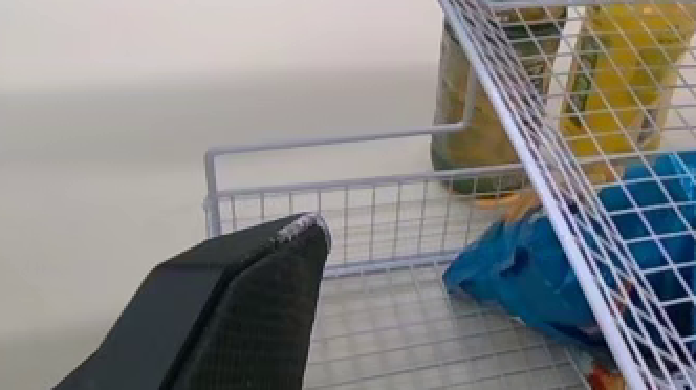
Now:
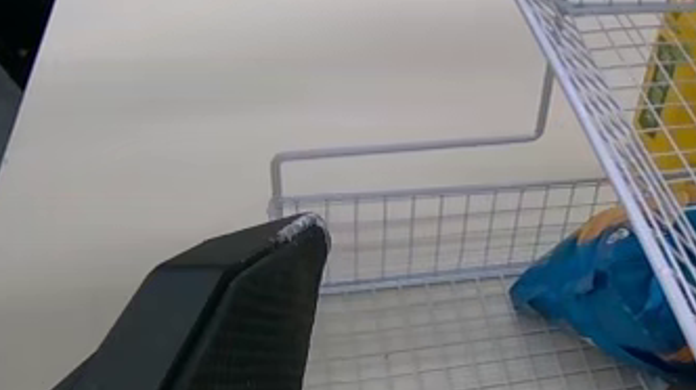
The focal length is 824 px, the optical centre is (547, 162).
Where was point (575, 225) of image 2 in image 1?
[502, 210]
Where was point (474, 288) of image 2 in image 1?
[409, 274]
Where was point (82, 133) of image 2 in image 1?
[12, 132]
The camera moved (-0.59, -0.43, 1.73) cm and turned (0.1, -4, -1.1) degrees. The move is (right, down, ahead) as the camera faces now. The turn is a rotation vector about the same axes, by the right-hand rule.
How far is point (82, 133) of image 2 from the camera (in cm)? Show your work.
Same point in image 1: (12, 132)
Lens distortion: too large to triangulate
Depth ~ 43.8 cm
